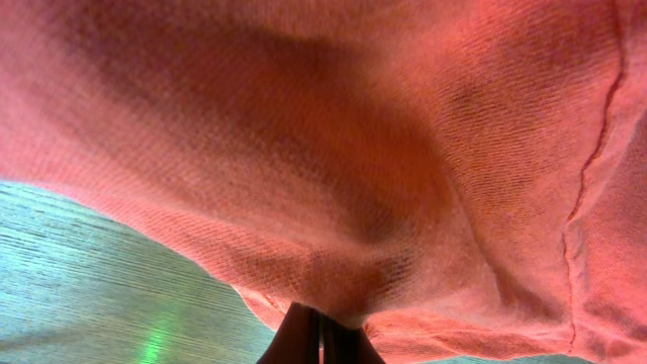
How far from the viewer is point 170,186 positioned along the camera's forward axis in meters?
0.080

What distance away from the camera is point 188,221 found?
91 millimetres

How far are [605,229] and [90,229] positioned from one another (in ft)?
0.535

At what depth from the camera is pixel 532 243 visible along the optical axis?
4.08 inches

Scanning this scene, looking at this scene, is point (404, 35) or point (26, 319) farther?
point (26, 319)

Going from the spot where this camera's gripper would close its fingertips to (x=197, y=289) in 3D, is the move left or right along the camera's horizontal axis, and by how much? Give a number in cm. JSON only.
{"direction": "left", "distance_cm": 4.5}

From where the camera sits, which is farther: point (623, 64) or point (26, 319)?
point (26, 319)

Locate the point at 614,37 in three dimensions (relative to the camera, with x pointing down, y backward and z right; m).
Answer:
(-0.032, -0.072, 0.064)

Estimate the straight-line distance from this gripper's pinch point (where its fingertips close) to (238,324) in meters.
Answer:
0.055

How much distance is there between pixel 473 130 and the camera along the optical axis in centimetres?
8.5

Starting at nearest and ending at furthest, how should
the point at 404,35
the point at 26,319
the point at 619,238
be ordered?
the point at 404,35 < the point at 619,238 < the point at 26,319

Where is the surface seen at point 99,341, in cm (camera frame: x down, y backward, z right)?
(6.6, -13.6, -9.4)

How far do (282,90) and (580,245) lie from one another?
0.352ft

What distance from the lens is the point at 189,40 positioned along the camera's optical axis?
6.8 cm

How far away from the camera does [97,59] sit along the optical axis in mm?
66

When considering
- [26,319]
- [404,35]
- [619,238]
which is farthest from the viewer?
[26,319]

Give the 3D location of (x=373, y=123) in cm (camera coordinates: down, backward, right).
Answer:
(-1.5, -8.3, 1.2)

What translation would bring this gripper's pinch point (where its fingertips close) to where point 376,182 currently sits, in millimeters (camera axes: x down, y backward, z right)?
(-34, 13, 14)

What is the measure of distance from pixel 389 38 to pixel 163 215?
74 mm

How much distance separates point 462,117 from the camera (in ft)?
0.277

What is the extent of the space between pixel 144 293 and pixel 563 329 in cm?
16.3

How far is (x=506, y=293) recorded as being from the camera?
0.377 ft

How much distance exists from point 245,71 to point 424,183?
0.052 m

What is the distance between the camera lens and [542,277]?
0.371ft

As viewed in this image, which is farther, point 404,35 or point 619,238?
point 619,238

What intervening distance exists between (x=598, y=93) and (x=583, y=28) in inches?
0.66

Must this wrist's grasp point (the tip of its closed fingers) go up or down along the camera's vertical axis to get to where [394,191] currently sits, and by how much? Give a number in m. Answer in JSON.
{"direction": "up", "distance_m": 0.031}
